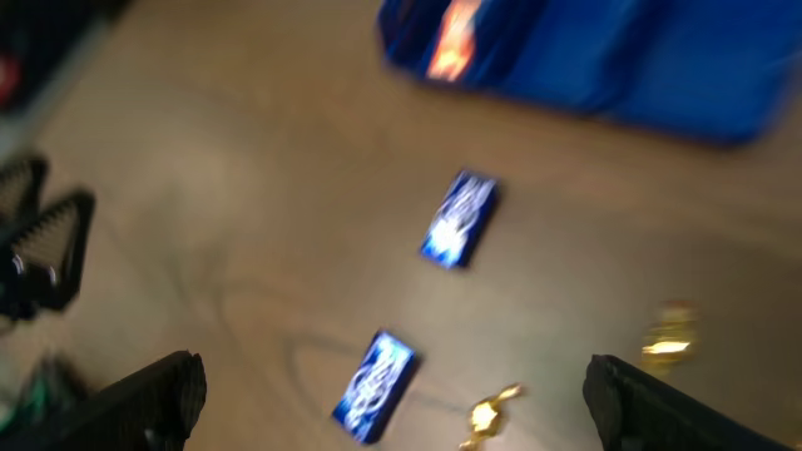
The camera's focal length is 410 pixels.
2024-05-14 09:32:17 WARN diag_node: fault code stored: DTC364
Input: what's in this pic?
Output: A blurry view of a brownish tabletop with small blue-and-white wrapped-looking pieces, shiny gold items and a larger blue object, with dark gripper fingers at the bottom.
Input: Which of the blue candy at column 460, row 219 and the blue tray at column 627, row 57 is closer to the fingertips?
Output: closer: the blue candy
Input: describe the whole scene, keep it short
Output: A gripper's dark fingers reach in from the bottom corners over a brown surface. Two small blue-and-white rectangular items lie near the middle, with shiny gold-coloured pieces toward the lower right. A big blue object sits along the top right, and some dark out-of-focus items are on the left edge.
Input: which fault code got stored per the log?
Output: DTC364
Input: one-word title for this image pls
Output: Tabletop
